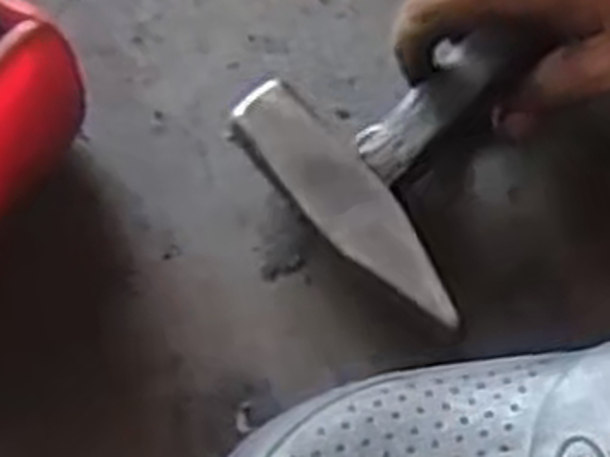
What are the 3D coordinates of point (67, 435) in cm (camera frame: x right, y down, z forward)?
(-9.1, 8.0, 48.7)

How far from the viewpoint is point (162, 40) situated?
0.554 meters

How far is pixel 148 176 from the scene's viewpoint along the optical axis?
1.740ft

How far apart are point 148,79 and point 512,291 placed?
177mm

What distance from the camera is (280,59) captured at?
21.79 inches

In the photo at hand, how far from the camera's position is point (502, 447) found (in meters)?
0.419

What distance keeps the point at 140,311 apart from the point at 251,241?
53 mm

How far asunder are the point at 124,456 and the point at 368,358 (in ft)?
0.330

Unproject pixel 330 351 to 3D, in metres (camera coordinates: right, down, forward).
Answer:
(0.010, 0.048, 0.491)

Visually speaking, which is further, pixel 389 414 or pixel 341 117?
pixel 341 117

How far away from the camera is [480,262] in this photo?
1.714 ft

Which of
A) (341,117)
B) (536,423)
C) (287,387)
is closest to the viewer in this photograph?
(536,423)

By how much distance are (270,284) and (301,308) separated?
0.055ft

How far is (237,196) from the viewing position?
52.4cm

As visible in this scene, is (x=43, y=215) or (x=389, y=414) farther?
(x=43, y=215)

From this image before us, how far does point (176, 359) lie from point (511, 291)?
137 mm

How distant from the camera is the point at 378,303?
0.495m

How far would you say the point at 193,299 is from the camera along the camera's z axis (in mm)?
509

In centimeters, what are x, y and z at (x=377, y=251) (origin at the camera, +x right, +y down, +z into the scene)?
(2.7, 0.9, 47.4)

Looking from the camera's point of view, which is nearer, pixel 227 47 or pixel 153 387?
pixel 153 387

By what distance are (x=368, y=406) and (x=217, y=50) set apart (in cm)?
18.9

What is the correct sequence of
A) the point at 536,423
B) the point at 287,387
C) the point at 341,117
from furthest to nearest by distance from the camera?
the point at 341,117, the point at 287,387, the point at 536,423

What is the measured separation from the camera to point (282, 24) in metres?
0.561
